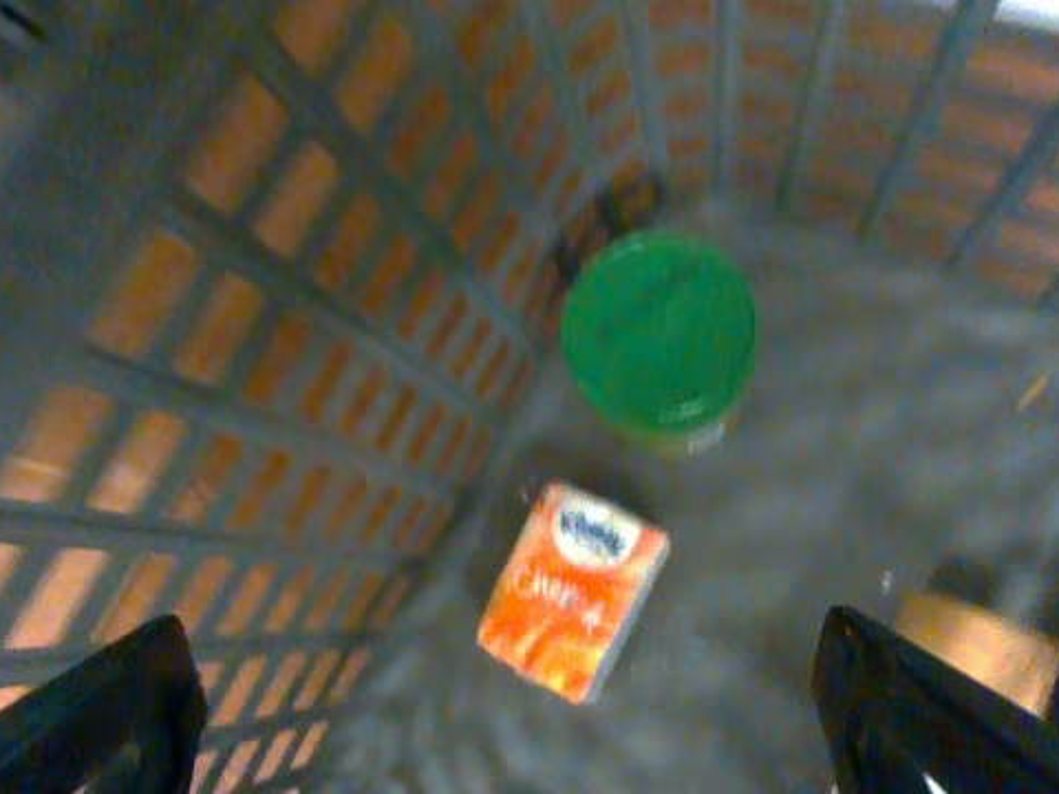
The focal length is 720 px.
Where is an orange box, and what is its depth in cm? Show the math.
Location: (587, 552)
Endpoints: (528, 679), (612, 504)
Apparent size = sqrt((612 - 528)**2 + (679 - 504)**2) = 194 px
Actual size ~ 7.7 cm
Depth = focal length * actual size / apparent size = 720 * 7.7 / 194 = 28.6 cm
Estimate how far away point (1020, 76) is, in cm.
19.3
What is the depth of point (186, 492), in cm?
18.2
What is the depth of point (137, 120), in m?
0.131
